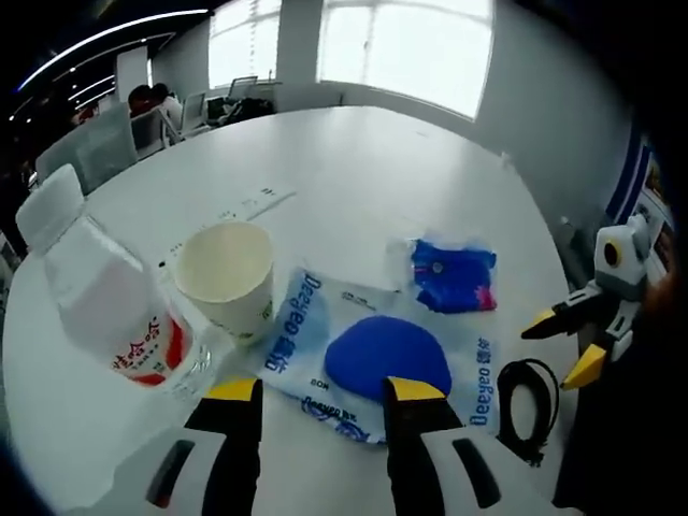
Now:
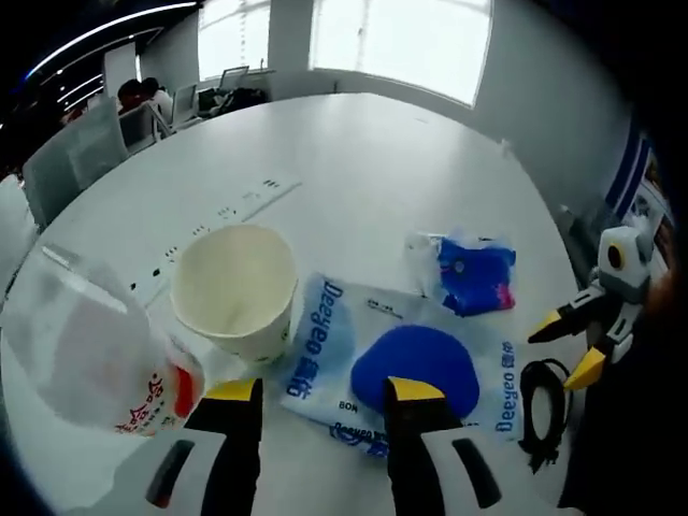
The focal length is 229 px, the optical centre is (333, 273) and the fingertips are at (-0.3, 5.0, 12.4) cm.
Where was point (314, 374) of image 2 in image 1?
[290, 352]
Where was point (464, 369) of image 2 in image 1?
[437, 361]
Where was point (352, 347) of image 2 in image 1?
[326, 332]
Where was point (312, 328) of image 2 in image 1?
[291, 311]
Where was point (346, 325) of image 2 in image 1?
[322, 312]
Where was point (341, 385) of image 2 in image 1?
[315, 364]
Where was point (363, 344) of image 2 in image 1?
[337, 330]
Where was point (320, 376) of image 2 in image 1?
[296, 355]
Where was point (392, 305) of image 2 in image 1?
[367, 298]
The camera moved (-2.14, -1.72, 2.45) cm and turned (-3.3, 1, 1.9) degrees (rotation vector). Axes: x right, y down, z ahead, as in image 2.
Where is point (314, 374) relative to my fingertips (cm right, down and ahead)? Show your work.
Match in image 1: (290, 352)
Lens distortion: small
Corrected for the turn = (290, 352) rotated by (3.3, -1, -1.9) degrees = (289, 339)
Disparity in y = 339 - 374 = -35 px
Pixels from centre = 339 - 273 = 66 px
Depth = (focal length × move down - pixels from centre × move ahead) / disparity = (229 × (-1.72) - 66 × 2.45) / (-35) = (-393.88 - 161.7) / (-35) = -555.58 / (-35) = 15.9 cm
Right of the camera ≈ -1.5 cm
Down from the camera ≈ 7.6 cm
From the fingertips = (right, down, depth) - fingertips = (-1.5, 7.6, 15.9) - (-0.3, 5.0, 12.4) = (-1.2, 2.6, 3.5) cm
If I closed now, would that point be between the fingertips? no
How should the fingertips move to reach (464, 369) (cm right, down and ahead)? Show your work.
Match in image 1: (437, 361)
Lens distortion: too large to triangulate
Depth by eye ≈ 15.5 cm
Right of the camera ≈ 10.9 cm
Down from the camera ≈ 8.0 cm
From the fingertips = (right, down, depth) - fingertips = (10.9, 8.0, 15.5) - (-0.3, 5.0, 12.4) = (11.2, 3.0, 3.1) cm
If I closed now, would that point be between the fingertips? no
